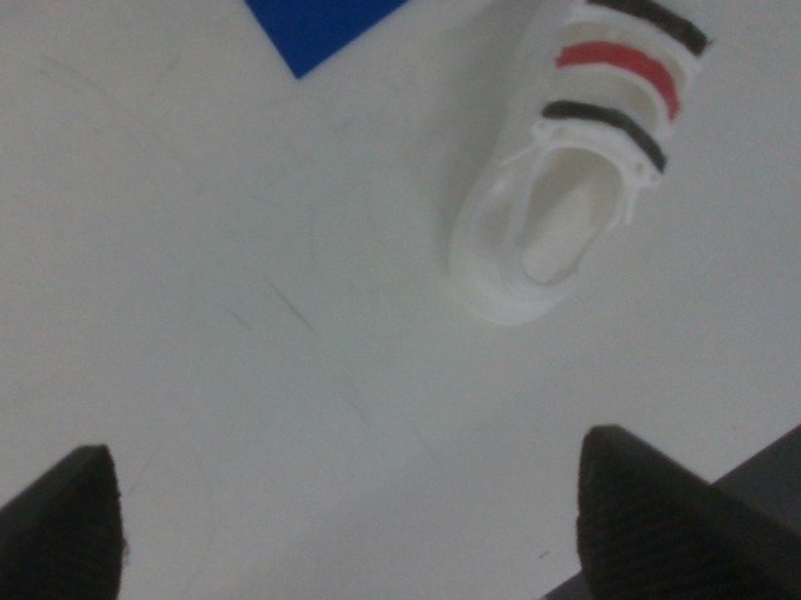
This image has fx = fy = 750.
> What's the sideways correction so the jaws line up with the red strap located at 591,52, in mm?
74 mm right
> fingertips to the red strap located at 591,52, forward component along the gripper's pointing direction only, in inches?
5.4 in
